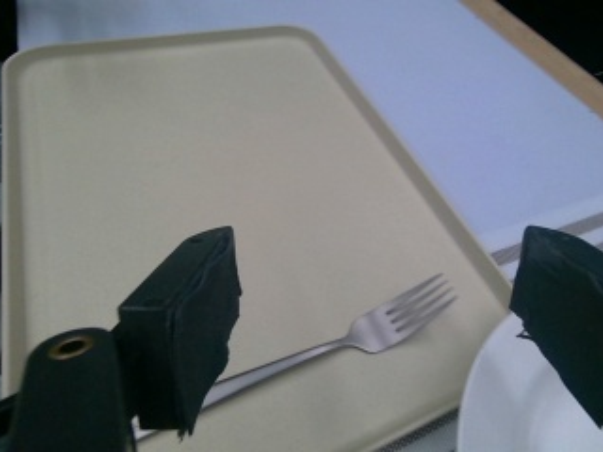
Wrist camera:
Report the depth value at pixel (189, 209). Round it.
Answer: Pixel (189, 209) sits about 28 centimeters away.
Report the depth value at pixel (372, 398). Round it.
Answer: Pixel (372, 398) sits about 21 centimeters away.
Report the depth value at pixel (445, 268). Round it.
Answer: Pixel (445, 268) sits about 26 centimeters away.
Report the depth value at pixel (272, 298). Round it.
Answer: Pixel (272, 298) sits about 24 centimeters away.
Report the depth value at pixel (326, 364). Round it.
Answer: Pixel (326, 364) sits about 22 centimeters away.
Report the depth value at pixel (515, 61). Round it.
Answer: Pixel (515, 61) sits about 45 centimeters away.
